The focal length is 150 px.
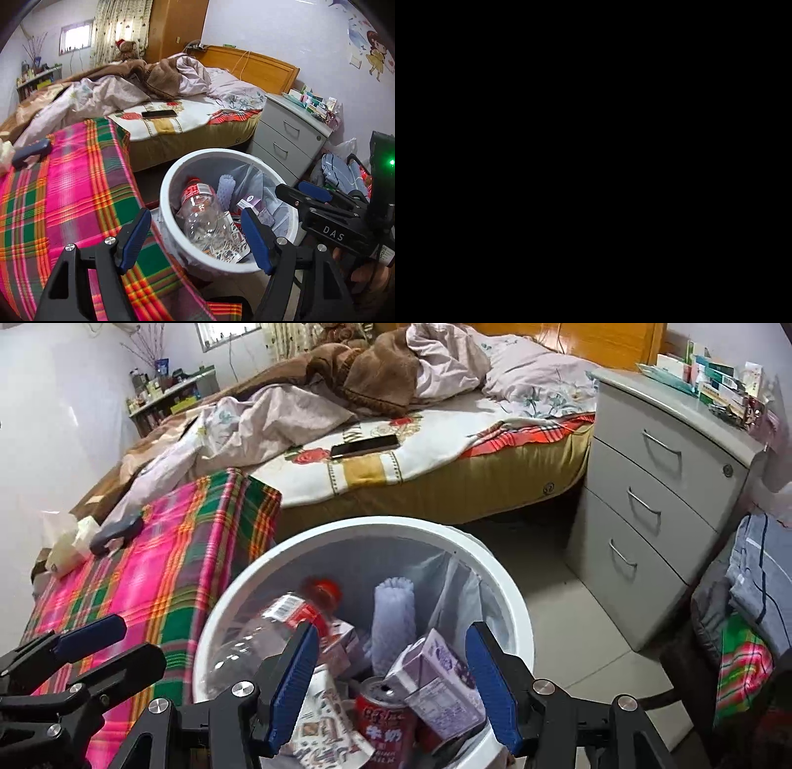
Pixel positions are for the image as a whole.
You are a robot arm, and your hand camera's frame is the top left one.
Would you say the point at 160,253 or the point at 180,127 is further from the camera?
the point at 180,127

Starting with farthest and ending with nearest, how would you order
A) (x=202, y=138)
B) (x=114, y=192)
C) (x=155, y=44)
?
(x=155, y=44)
(x=202, y=138)
(x=114, y=192)

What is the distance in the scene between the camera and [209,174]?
321mm

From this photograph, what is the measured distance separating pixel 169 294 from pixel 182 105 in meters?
0.809

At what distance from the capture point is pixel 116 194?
0.203 metres

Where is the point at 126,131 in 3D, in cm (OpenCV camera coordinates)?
(-21.0, -12.0, 42.3)

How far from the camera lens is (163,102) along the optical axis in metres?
0.778

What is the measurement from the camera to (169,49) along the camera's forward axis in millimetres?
1414

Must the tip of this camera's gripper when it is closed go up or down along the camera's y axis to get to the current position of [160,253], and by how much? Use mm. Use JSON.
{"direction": "down", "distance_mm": 64}

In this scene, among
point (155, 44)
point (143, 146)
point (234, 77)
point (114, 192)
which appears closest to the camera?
point (114, 192)

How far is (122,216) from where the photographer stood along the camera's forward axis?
0.182 meters

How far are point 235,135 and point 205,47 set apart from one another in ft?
4.470

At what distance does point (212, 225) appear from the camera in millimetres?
206

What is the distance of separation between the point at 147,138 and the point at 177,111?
0.818 feet

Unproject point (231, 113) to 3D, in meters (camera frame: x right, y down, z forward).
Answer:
(0.199, -0.310, 0.773)

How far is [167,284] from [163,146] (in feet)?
1.727

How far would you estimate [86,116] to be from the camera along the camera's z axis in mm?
488

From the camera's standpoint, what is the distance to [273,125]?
706mm

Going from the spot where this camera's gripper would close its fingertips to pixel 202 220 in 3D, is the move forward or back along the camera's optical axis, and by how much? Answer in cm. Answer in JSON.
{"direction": "forward", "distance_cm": 7.2}

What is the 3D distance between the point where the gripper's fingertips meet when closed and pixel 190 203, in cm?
8.3

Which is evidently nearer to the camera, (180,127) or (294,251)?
(294,251)

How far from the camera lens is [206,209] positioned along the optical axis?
20.7cm

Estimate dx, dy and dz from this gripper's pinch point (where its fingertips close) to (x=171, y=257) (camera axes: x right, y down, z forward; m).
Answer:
(-0.030, 0.074, 0.038)

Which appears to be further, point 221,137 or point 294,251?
point 221,137

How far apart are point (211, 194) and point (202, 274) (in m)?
0.127

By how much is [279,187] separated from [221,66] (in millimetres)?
1547

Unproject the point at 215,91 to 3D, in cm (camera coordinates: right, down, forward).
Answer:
(13.6, -52.1, 90.8)
